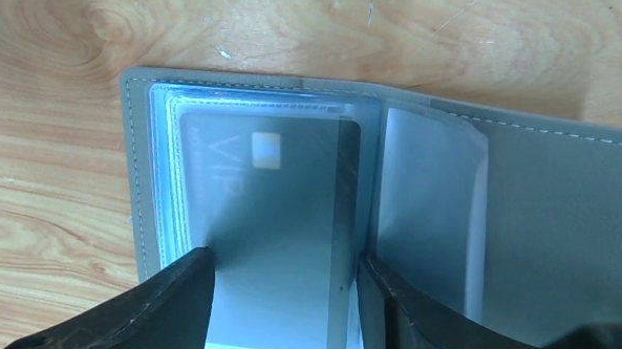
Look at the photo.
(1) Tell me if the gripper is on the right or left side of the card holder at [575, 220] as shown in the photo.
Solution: left
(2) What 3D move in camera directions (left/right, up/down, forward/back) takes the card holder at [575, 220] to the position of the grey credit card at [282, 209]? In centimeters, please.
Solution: left 7.0 centimetres, then up 0.2 centimetres, then forward 3.4 centimetres
